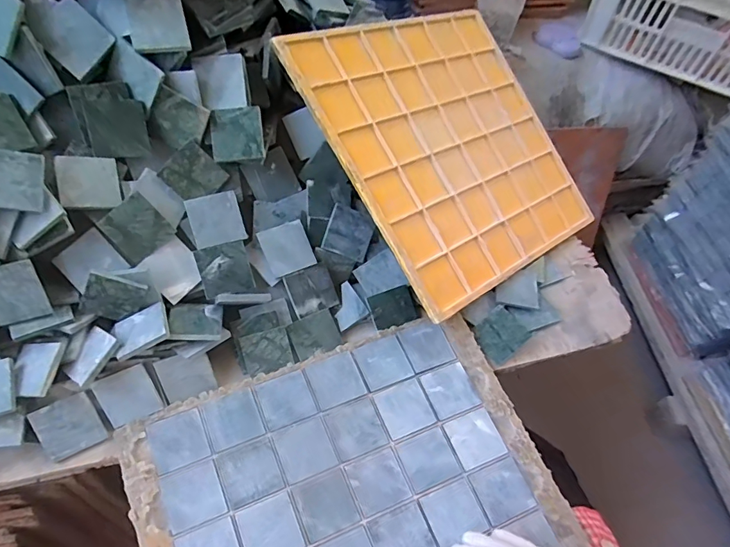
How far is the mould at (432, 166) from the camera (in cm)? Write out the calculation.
Edge pixels: (281, 35), (448, 318)
Physical size: about 36.8 cm
Size in pixels = sqrt((448 - 281)^2 + (318 - 35)^2) = 329 px
Focal length: about 440 px
Distance from the camera = focal length * physical size / size in pixels = 440 * 36.8 / 329 = 49.2 cm
